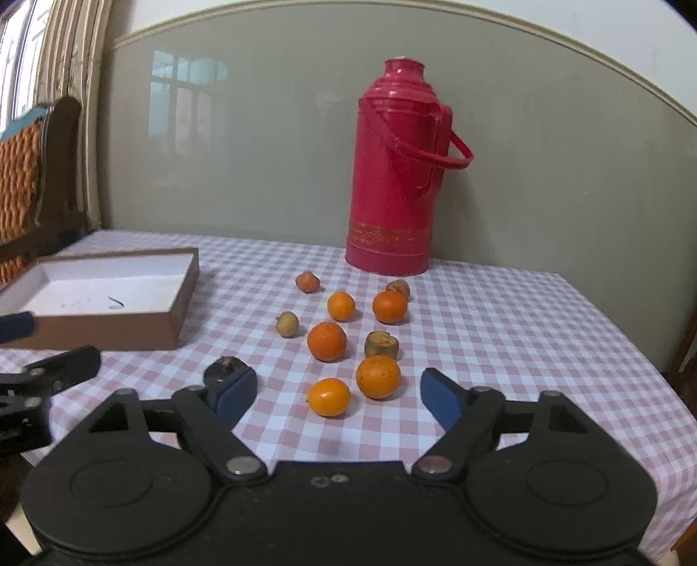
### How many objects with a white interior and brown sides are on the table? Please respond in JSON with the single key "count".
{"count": 1}

### Estimate depth: the small orange at [330, 397].
Roughly 225 mm.

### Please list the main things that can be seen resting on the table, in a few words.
Red thermos, orange fruits, small brown round items, shallow tray

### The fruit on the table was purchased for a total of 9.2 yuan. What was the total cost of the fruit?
The total cost of the fruit was 9.2 yuan.

### Please compute the straight-line distance between the surface at [250, 411] and the red thermos at [394, 174].
Roughly 362 mm.

### which of the surface at [250, 411] and the surface at [388, 23] does the camera see from farther away
The surface at [388, 23].

### Find the depth of the red thermos at [394, 174].
Roughly 436 mm.

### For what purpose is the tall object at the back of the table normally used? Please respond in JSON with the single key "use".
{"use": "keeping liquids hot"}

